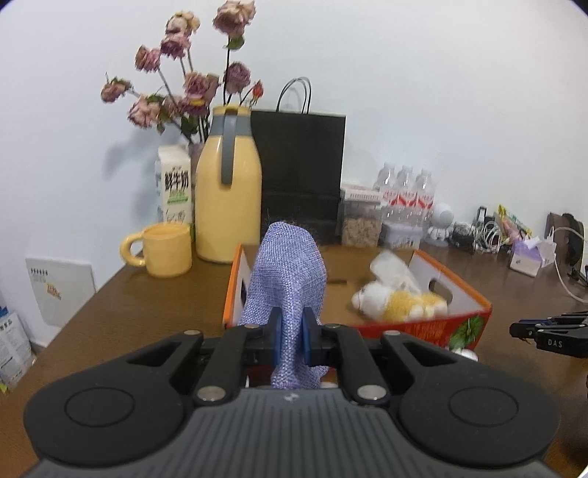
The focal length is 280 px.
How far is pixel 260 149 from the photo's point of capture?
2.090ft

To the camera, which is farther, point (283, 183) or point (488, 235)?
point (488, 235)

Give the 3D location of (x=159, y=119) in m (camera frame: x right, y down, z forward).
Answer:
(-0.301, -0.286, 0.525)

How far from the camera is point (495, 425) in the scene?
0.038 metres

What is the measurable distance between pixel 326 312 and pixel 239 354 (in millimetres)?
340

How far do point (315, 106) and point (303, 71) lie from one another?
113 millimetres

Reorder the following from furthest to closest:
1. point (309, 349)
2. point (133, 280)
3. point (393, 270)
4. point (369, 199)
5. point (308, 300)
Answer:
1. point (369, 199)
2. point (133, 280)
3. point (393, 270)
4. point (308, 300)
5. point (309, 349)

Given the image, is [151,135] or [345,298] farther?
[151,135]

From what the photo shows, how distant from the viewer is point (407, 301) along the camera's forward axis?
327 millimetres

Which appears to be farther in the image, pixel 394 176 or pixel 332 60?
pixel 394 176

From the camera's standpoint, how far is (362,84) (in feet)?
2.238

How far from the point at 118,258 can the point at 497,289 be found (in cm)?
110.7

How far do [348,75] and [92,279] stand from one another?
1104mm

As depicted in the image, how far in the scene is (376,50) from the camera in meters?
0.644

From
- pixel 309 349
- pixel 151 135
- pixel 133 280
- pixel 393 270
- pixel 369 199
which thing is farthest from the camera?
pixel 151 135

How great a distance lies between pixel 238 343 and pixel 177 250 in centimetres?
43.0

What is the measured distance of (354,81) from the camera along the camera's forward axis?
2.226 feet

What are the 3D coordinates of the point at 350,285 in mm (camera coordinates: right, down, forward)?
(105, 72, 491)

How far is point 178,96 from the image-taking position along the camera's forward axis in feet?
1.823

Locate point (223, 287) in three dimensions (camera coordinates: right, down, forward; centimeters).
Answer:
(-11.8, 7.0, 45.4)

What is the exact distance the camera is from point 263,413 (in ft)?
0.172

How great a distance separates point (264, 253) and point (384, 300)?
249 millimetres

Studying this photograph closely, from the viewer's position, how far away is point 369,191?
661 millimetres
